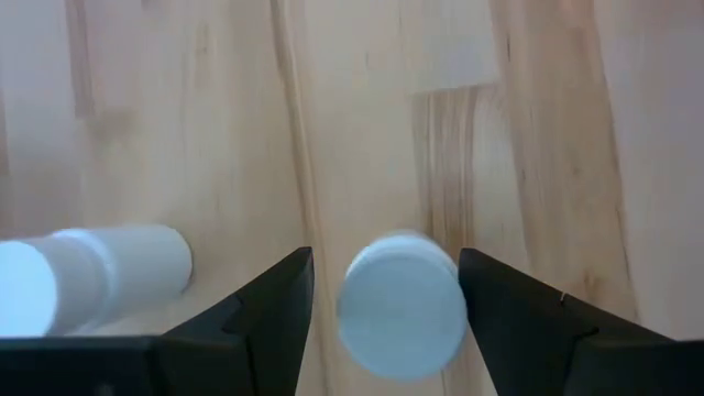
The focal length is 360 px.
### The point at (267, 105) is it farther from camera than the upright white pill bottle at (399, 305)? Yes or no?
Yes.

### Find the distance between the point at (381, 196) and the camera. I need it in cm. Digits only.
19.0

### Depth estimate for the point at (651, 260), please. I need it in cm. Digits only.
17.2

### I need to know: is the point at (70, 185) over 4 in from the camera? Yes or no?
Yes.

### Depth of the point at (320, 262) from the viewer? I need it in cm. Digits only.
19.4

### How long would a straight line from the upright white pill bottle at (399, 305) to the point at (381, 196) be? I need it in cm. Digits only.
8.7

